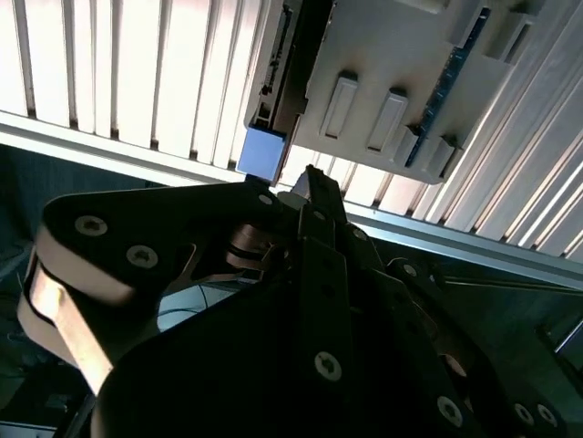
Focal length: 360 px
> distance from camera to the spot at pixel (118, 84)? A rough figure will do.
13 inches
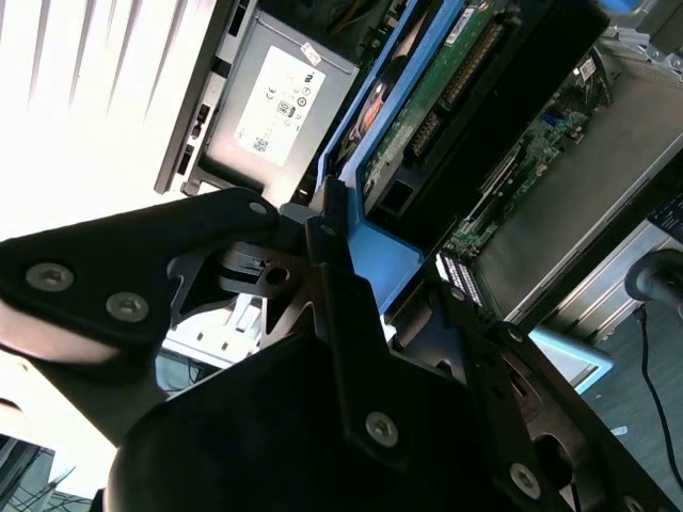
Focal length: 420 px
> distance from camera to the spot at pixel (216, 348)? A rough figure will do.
26 inches
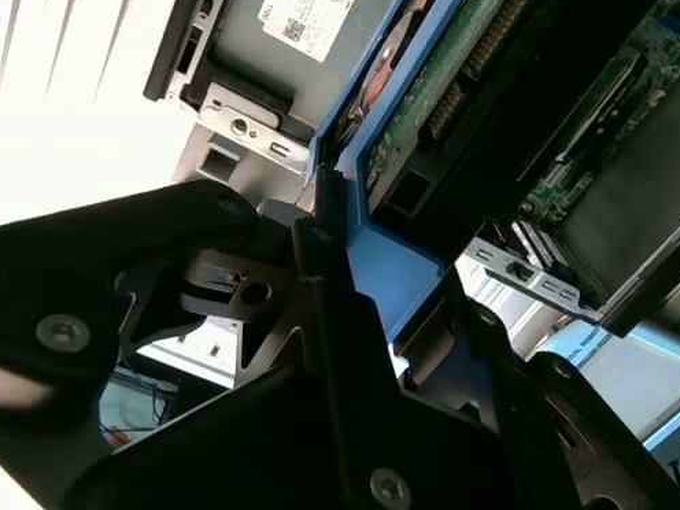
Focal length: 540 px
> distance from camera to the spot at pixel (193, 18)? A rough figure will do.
11 inches
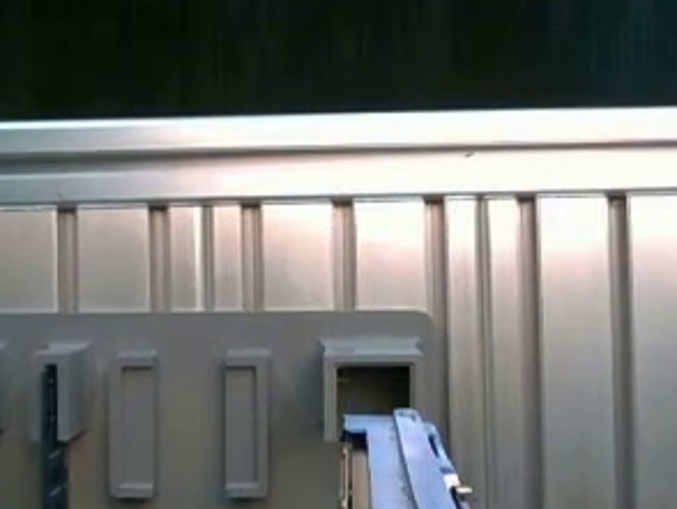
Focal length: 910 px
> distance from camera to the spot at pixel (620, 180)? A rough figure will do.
16 inches
